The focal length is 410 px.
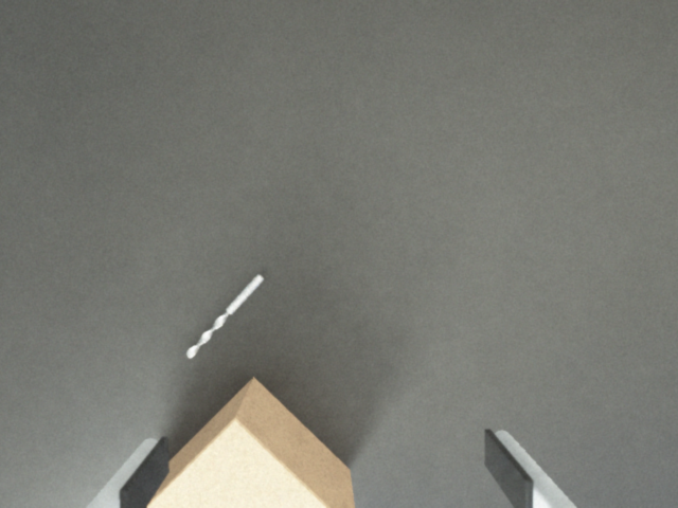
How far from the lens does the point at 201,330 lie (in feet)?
0.77

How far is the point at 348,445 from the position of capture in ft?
0.79

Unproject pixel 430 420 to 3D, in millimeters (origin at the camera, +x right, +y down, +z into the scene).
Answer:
(54, 98, 244)

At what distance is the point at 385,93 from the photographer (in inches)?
9.22

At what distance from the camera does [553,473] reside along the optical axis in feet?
0.82

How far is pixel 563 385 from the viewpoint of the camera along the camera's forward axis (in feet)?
0.81

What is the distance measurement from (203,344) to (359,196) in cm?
12.3

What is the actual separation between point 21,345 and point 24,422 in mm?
44

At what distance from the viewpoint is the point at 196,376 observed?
0.23 metres

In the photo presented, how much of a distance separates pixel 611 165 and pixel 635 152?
1.6 centimetres

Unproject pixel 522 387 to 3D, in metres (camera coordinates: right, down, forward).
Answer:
(0.108, 0.079, 0.246)

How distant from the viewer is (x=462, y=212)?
0.785ft

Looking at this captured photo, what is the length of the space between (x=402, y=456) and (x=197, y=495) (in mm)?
118

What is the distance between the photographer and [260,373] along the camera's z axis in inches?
9.34
